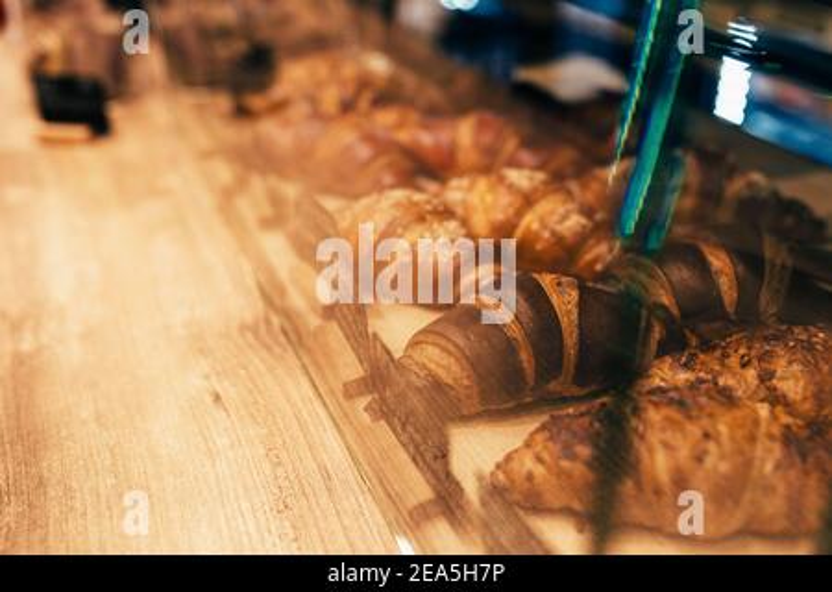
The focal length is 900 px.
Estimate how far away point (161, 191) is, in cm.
64.7
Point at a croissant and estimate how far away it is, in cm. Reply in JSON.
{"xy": [476, 143], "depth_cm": 58.8}
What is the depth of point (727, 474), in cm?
38.2
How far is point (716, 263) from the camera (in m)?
0.452
